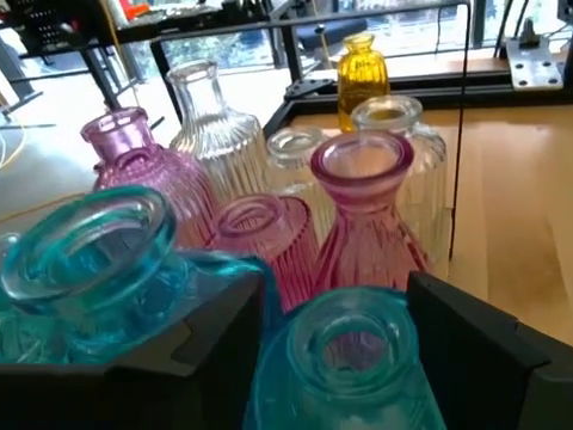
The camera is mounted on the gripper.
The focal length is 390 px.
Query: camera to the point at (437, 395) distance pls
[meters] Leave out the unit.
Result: 0.087
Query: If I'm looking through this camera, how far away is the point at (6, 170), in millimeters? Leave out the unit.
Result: 2852
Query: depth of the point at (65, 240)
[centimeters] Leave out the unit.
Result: 10.5
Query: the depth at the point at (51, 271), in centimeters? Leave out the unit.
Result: 9.6
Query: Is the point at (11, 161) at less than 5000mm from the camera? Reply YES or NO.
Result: YES
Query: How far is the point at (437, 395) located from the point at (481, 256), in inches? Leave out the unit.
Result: 9.0
